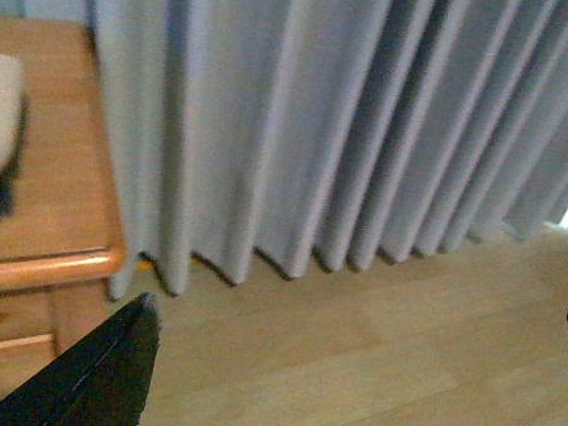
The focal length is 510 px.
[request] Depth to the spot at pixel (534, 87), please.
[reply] 997 millimetres
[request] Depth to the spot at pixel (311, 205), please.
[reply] 980 millimetres
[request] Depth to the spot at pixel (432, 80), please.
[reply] 883 millimetres
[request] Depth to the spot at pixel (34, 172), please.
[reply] 405 millimetres
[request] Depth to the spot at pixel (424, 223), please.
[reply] 1230 millimetres
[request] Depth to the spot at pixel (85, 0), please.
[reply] 624 millimetres
